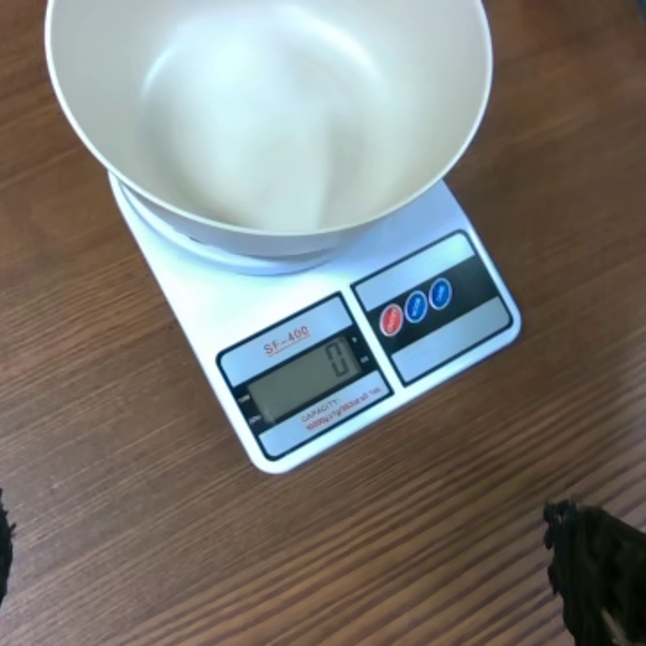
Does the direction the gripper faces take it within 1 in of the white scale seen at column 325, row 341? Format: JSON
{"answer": false}
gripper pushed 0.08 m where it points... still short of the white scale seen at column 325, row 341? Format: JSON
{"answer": true}
